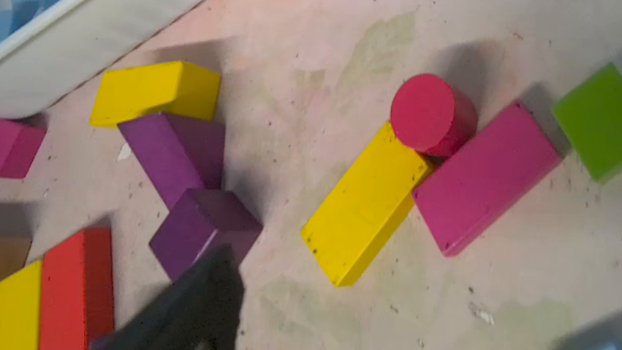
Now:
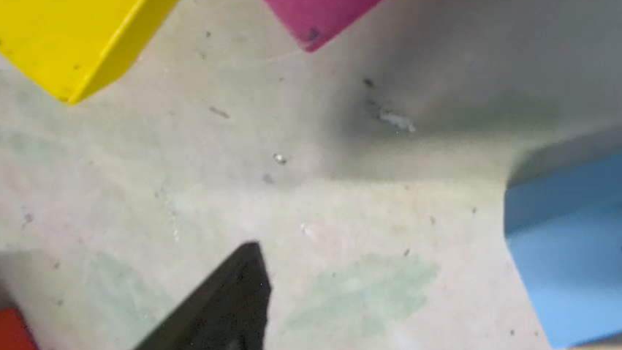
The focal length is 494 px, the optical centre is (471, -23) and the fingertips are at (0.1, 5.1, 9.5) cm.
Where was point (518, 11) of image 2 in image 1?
[545, 246]
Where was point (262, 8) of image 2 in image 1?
[426, 238]
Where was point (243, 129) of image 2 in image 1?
[404, 321]
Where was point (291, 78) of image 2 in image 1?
[433, 287]
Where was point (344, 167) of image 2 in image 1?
out of view
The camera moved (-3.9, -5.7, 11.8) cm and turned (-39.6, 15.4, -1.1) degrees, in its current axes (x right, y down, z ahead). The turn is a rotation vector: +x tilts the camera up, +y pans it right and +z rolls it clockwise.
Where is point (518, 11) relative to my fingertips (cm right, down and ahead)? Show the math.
In image 1: (545, 246)
Lens distortion: small, but non-square pixels can throw off triangulation
Estimated depth ≈ 10.0 cm
Right of the camera = (x - centre x) · depth / focal length = (518 - 471) · 10.0 / 494 = 1.0 cm
Down from the camera = (y - centre y) · depth / focal length = (11 - (-23)) · 10.0 / 494 = 0.7 cm
Offset = (right, down, depth) - fingertips = (1.0, 0.7, 10.0) - (0.1, 5.1, 9.5) = (0.9, -4.4, 0.5) cm
Would the fingertips close on that exact spot? no
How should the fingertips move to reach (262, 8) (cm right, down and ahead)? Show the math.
In image 1: (426, 238)
Lens distortion: small, but non-square pixels can throw off triangulation
Estimated depth ≈ 10.3 cm
Right of the camera = (x - centre x) · depth / focal length = (262 - 471) · 10.3 / 494 = -4.4 cm
Down from the camera = (y - centre y) · depth / focal length = (8 - (-23)) · 10.3 / 494 = 0.6 cm
Offset = (right, down, depth) - fingertips = (-4.4, 0.6, 10.3) - (0.1, 5.1, 9.5) = (-4.5, -4.5, 0.8) cm
Would the fingertips close on that exact spot? no
